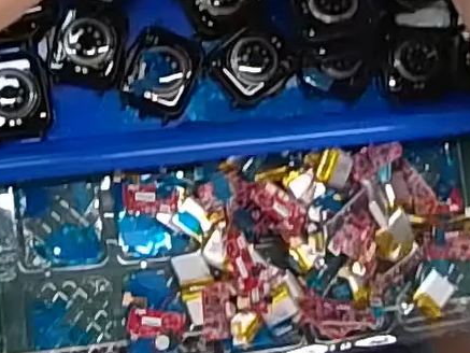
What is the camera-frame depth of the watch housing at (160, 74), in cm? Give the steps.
Edge pixels: (175, 33), (141, 117)
Actual size across the view ≈ 4.7 cm
Size in the image = √((175 − 141)² + (117 − 33)²) = 91 px
Focal length ≈ 660 px
Depth = focal length × actual size / size in the image = 660 × 4.7 / 91 = 34.1 cm
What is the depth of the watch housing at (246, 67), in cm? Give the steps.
Edge pixels: (222, 88), (284, 41)
Actual size across the view ≈ 4.1 cm
Size in the image = √((284 − 222)² + (88 − 41)²) = 78 px
Depth = focal length × actual size / size in the image = 660 × 4.1 / 78 = 34.7 cm
